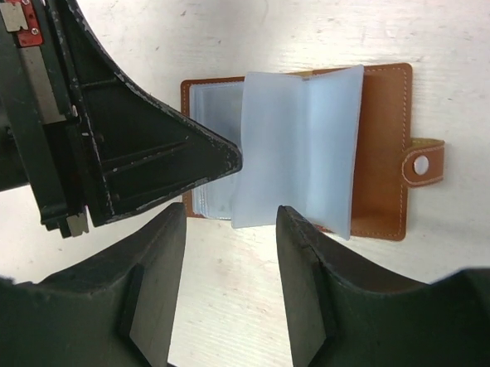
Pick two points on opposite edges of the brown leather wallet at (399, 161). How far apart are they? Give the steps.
Actual span ~ 10.7 cm
Opposite edges: (392, 239), (408, 64)
Span in the image = sqrt((408 - 392)**2 + (239 - 64)**2) = 176 px
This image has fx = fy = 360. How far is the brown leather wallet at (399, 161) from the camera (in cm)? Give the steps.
Depth = focal length * actual span / span in the image = 360 * 10.7 / 176 = 21.9 cm
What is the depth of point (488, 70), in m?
0.197
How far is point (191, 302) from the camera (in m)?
0.295
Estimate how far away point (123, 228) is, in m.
0.317
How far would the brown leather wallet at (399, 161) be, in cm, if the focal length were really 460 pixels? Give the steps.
Depth = focal length * actual span / span in the image = 460 * 10.7 / 176 = 28.0 cm
